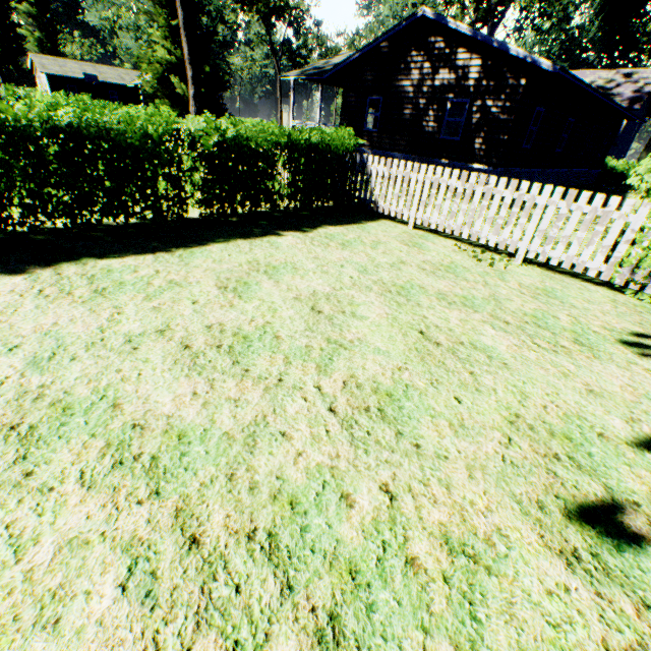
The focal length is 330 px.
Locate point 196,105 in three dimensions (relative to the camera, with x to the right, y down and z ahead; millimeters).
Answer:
(-6541, -11195, 16547)

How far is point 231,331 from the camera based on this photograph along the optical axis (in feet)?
11.0

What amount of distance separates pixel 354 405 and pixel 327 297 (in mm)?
1919

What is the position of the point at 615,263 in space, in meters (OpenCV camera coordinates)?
(4.65, -0.99, 5.21)

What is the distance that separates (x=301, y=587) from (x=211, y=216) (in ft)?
21.2

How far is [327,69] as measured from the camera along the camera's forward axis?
20156 millimetres

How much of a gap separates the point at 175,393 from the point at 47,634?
1421 millimetres

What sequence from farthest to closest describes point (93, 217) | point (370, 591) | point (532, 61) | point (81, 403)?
point (532, 61)
point (93, 217)
point (81, 403)
point (370, 591)

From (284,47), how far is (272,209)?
203 feet

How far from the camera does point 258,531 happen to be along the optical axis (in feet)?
5.74

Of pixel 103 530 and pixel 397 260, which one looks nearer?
pixel 103 530

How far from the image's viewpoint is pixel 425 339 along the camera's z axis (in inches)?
141

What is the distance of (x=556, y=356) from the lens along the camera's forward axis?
3.54 meters

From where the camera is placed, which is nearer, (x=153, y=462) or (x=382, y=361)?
(x=153, y=462)

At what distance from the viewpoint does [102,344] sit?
298cm

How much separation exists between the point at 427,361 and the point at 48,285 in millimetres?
4390

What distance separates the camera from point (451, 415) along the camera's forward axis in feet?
8.62

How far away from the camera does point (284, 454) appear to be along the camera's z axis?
7.13 feet

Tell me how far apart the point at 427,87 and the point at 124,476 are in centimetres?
1928

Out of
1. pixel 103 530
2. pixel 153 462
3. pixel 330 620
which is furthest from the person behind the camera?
pixel 153 462

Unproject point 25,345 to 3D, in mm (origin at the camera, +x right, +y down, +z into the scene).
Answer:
(-2642, 175, 2871)

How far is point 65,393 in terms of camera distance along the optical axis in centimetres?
245

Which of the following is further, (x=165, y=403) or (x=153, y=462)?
(x=165, y=403)
